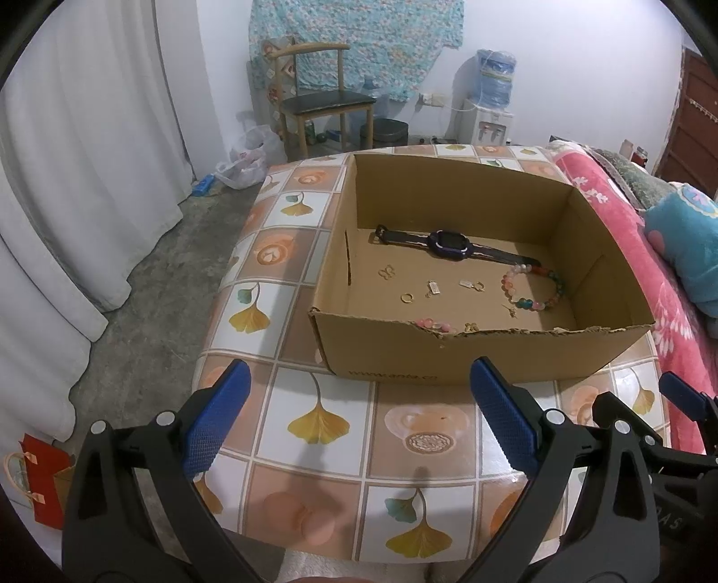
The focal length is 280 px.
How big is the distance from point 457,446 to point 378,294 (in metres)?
0.18

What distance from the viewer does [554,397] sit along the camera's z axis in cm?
22.0

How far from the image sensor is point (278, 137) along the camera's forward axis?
4.792 ft

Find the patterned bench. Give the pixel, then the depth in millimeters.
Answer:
(323, 422), 222 millimeters

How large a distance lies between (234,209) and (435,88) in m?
1.51

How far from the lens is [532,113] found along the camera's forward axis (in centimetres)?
140.7

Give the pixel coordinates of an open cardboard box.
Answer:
(488, 350)

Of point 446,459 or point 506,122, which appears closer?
point 446,459

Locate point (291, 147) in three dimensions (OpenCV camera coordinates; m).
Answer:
(-0.412, -0.812, 1.448)

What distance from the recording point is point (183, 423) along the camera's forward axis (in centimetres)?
6.2

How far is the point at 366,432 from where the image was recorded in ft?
0.71

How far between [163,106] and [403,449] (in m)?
1.72

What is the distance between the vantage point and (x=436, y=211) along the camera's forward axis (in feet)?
1.12

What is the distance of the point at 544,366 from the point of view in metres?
0.20

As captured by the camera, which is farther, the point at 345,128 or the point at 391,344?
the point at 345,128

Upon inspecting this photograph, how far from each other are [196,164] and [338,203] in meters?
1.68

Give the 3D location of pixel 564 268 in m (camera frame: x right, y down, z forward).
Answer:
(0.281, -0.023, 0.306)

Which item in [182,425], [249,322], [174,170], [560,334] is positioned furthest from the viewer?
[174,170]

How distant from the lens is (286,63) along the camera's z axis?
121.9 cm

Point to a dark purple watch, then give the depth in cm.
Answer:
(449,242), 33.7 cm
